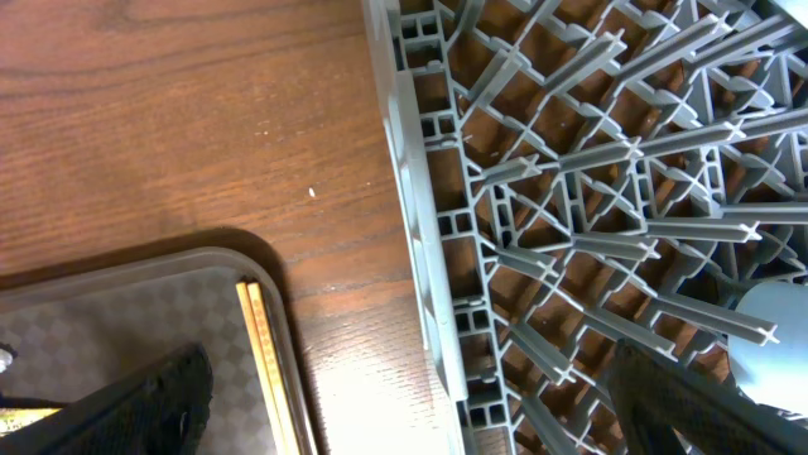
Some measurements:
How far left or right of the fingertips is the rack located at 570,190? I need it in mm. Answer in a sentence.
To line the gripper up with the rack located at 570,190, it needs to move 116 millimeters right.
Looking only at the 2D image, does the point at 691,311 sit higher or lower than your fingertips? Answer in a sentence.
The point at 691,311 is higher in the 2D image.
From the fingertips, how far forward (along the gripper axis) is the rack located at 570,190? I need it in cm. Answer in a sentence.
The gripper's remaining advance to be level with the rack located at 570,190 is 19.6 centimeters.
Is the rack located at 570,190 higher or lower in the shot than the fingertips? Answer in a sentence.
The rack located at 570,190 is higher in the shot.
